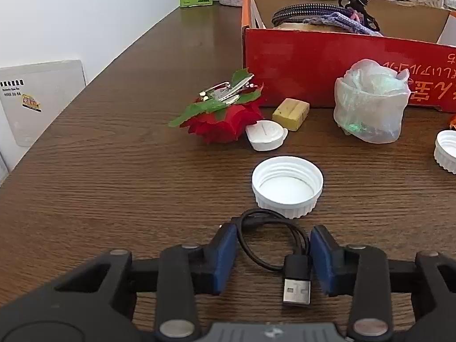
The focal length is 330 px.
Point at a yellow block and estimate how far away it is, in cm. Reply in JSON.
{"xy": [291, 112], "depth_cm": 26.2}
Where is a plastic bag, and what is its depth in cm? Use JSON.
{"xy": [372, 96], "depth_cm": 22.0}
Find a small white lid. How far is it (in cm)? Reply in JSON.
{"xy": [266, 134], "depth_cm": 23.5}
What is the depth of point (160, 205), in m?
0.192
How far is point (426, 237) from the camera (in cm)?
17.8
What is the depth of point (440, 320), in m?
0.057
